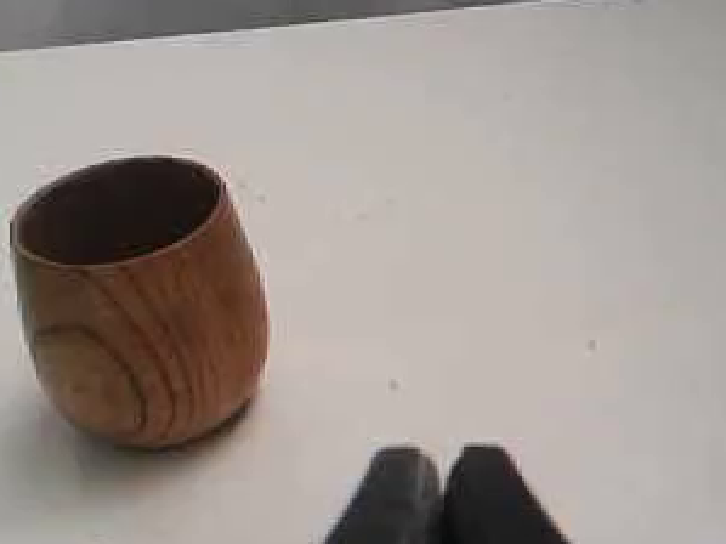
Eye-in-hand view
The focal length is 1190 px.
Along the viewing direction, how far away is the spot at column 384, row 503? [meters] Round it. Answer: around 0.11 m
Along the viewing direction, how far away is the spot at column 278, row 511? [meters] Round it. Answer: around 0.37 m
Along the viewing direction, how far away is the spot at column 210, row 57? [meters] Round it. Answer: around 0.66 m
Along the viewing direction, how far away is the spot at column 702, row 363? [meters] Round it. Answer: around 0.41 m
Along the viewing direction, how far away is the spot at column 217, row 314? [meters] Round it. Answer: around 0.37 m
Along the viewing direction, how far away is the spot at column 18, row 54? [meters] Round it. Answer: around 0.69 m
